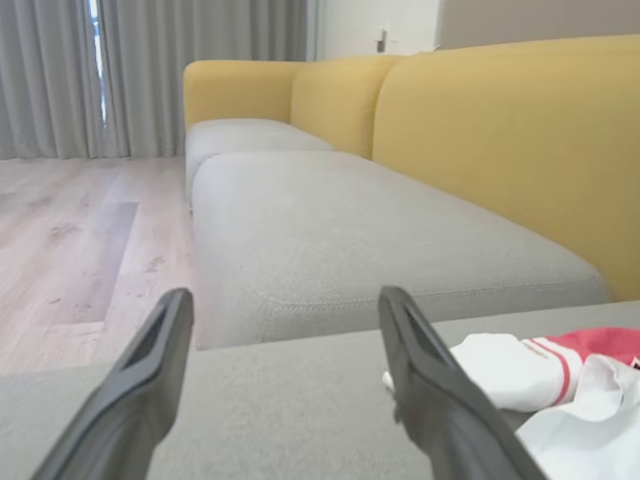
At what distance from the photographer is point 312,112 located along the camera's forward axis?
229.0 centimetres

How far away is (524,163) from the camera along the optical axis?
95.2 cm

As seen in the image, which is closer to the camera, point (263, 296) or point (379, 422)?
point (379, 422)

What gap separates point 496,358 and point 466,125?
0.891 m

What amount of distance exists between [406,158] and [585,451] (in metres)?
1.239

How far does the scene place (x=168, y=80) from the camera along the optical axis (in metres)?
3.306

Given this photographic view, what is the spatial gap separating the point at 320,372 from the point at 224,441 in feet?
0.343

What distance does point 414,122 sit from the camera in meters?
1.393

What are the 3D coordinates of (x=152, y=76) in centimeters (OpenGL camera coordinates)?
(-117.6, 115.4, -326.6)

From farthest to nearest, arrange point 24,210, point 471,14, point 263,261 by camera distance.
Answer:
1. point 24,210
2. point 471,14
3. point 263,261

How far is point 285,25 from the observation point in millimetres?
3435

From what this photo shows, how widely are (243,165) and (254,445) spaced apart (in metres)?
1.064

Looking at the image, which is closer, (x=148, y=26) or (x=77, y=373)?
(x=77, y=373)

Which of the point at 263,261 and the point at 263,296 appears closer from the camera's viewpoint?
the point at 263,296

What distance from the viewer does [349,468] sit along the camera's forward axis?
0.858ft

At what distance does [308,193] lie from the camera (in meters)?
0.964

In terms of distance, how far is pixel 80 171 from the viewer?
111.69 inches

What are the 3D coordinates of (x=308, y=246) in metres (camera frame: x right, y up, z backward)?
(-0.018, -0.010, -0.685)

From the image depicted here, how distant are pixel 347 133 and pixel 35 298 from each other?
3.957 feet

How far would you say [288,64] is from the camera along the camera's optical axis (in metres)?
2.726

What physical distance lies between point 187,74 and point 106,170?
0.800 m

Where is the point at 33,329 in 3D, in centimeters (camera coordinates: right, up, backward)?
(-70.2, -21.8, -108.1)

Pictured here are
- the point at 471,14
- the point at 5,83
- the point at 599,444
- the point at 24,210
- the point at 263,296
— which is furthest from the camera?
the point at 5,83
